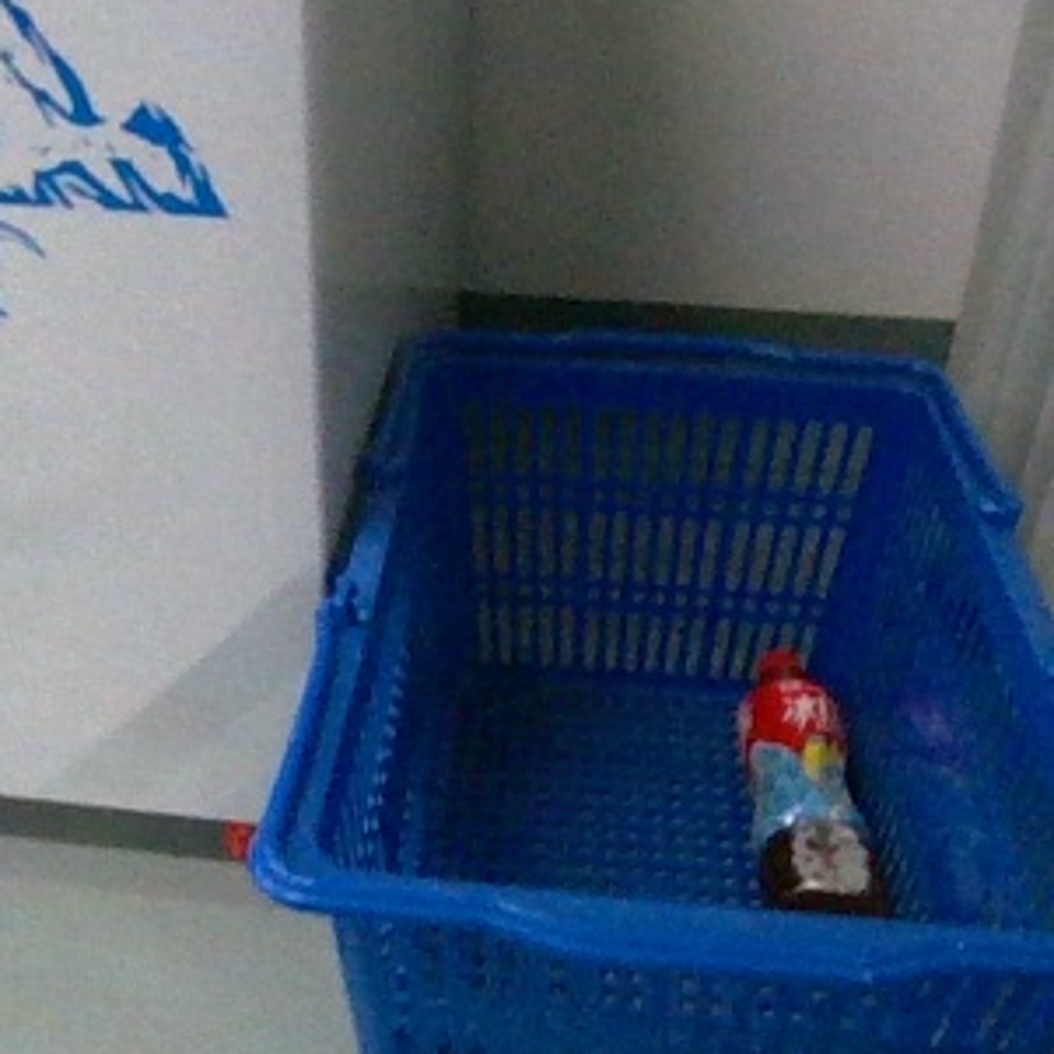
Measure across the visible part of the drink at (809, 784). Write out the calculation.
True size ≈ 5.5 cm
Endpoints: (751, 799), (846, 776)
Size in pixels = √((846 - 751)² + (799 - 776)²) = 98 px
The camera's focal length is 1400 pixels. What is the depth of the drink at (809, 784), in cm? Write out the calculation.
Depth = focal length × true size / size in pixels = 1400 × 5.5 / 98 = 78.6 cm
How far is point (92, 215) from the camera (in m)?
0.587
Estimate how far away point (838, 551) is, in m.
0.888
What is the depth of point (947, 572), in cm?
72.2
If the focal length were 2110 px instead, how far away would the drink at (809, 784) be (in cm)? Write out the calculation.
Depth = focal length × true size / size in pixels = 2110 × 5.5 / 98 = 118.4 cm
